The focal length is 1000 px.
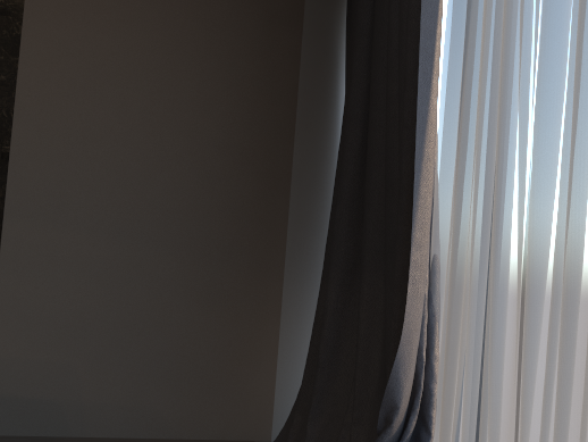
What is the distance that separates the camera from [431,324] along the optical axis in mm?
3584

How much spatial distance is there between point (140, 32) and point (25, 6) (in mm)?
538

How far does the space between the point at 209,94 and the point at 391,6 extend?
1.61 m

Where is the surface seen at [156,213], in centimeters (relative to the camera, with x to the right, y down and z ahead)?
(-67, -4, 523)

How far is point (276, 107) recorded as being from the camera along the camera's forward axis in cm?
532

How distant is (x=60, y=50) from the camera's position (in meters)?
5.24

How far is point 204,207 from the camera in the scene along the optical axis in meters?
5.25

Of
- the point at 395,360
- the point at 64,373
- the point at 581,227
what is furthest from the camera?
the point at 64,373

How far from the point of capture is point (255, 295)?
525 cm

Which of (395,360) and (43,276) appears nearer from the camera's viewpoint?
(395,360)

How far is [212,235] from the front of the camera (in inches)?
207

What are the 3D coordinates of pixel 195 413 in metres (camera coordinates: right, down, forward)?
(-0.48, 0.96, 5.19)

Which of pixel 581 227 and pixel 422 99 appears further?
pixel 422 99

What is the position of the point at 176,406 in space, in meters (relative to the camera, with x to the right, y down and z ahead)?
(-0.57, 0.92, 5.19)

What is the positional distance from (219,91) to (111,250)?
96 cm

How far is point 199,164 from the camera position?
5269 mm

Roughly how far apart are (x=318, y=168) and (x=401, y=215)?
1.82 m

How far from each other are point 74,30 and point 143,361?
167 centimetres

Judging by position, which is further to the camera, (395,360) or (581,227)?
(395,360)

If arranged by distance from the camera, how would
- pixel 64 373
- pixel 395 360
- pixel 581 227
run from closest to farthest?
1. pixel 581 227
2. pixel 395 360
3. pixel 64 373

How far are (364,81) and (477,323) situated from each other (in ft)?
5.34

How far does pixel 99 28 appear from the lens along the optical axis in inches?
207

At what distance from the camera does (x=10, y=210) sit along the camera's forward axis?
204 inches
